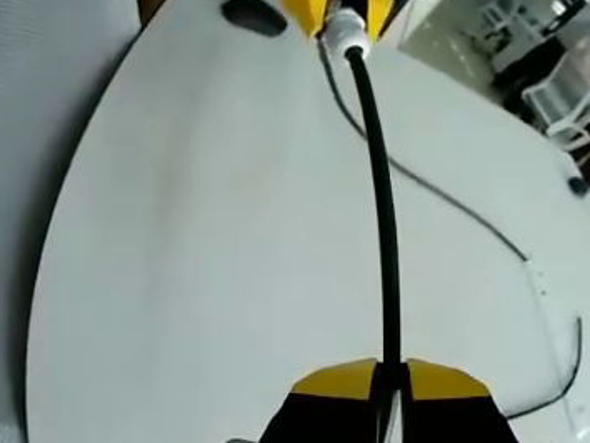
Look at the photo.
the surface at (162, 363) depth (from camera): 8.4 inches.
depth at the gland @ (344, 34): 4.5 inches.
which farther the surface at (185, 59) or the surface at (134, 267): The surface at (185, 59).
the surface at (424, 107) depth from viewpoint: 21.3 inches.
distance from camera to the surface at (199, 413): 8.0 inches.
